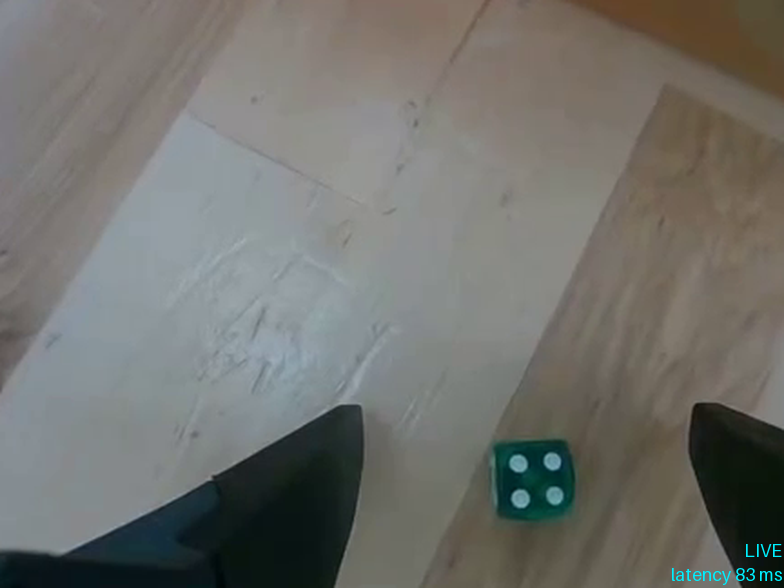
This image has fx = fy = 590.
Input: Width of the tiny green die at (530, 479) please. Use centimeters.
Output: 1.4 cm
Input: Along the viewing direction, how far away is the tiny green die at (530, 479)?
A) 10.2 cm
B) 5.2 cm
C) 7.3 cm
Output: A)
